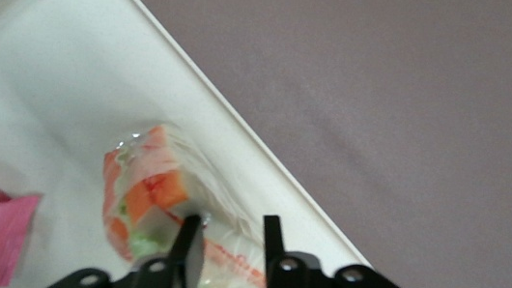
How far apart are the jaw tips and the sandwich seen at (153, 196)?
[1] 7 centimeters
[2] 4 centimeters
[2] 4 centimeters
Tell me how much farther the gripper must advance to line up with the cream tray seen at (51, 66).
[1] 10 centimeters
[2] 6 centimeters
[1] 10 centimeters
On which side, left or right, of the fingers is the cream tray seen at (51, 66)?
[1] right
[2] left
[2] left
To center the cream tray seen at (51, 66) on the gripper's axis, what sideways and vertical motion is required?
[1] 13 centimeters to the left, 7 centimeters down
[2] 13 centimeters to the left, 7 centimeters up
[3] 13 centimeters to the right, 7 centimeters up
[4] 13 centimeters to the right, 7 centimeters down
[2] 13 centimeters to the left, 7 centimeters up
